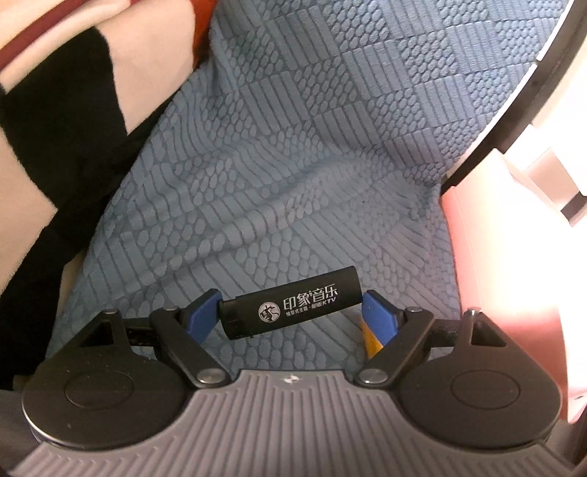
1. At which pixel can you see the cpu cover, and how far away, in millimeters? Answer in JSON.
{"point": null, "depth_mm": null}
